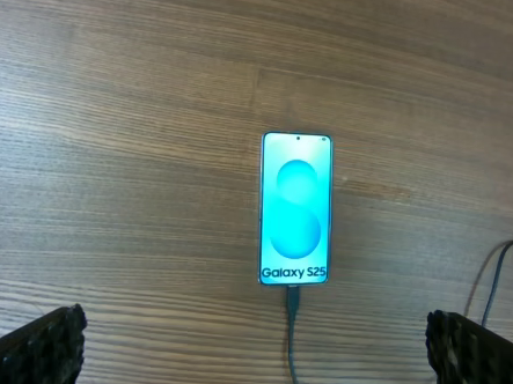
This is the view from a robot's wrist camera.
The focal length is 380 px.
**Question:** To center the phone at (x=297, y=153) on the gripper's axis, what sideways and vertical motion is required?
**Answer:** Move the gripper 3.3 cm to the right and 4.8 cm down.

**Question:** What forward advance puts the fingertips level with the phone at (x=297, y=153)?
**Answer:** About 26.8 cm along the axis.

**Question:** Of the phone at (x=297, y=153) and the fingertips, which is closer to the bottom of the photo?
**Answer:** The fingertips are closer to the bottom edge than the phone at (x=297, y=153).

